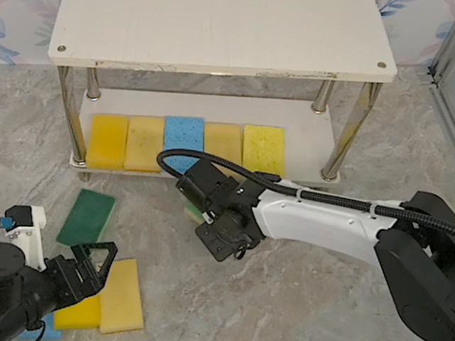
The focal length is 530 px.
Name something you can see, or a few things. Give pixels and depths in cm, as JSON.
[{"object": "bright yellow sponge", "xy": [105, 142], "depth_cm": 98.1}, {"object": "dark green scouring sponge", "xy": [90, 211], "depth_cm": 98.0}]
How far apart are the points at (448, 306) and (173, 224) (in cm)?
54.3
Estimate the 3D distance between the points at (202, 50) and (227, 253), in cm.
32.5
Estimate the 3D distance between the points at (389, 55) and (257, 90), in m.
0.437
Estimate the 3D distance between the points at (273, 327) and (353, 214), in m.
0.386
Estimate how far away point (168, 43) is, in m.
0.780
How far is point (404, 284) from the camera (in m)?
0.507
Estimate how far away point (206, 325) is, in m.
0.867
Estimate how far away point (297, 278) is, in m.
0.919
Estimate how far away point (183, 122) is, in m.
1.032
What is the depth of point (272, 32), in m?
0.803
